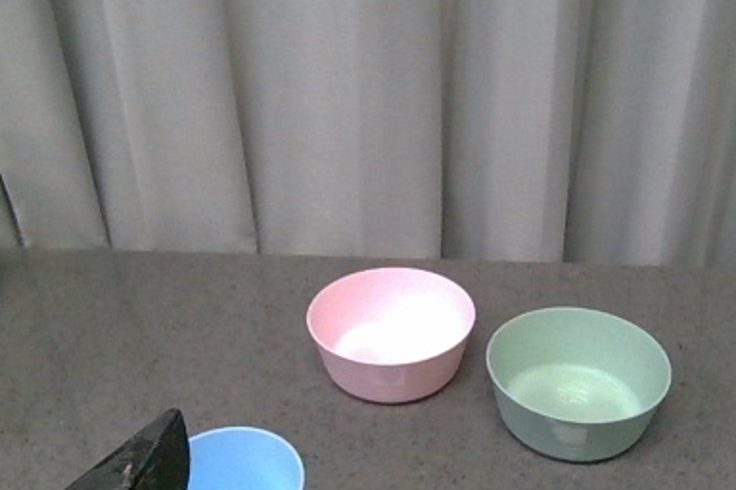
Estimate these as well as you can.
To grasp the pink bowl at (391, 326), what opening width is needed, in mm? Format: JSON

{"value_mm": 114}

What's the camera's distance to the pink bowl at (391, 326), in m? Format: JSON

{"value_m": 0.602}

